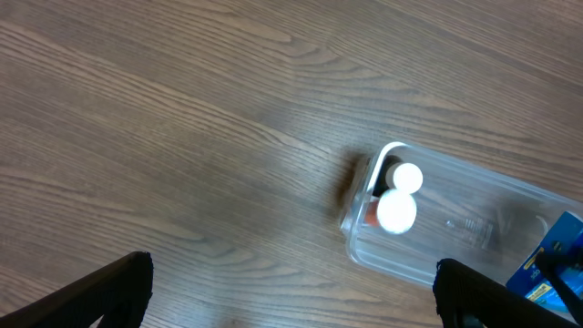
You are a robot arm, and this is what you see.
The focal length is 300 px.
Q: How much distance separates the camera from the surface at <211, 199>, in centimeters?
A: Looks like 37.6 centimeters.
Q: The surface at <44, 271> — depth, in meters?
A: Roughly 0.361 meters from the viewpoint.
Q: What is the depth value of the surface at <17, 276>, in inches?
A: It's roughly 14.1 inches from the lens.
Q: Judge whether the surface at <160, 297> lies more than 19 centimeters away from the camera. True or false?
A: true
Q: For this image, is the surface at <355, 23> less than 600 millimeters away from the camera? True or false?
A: true
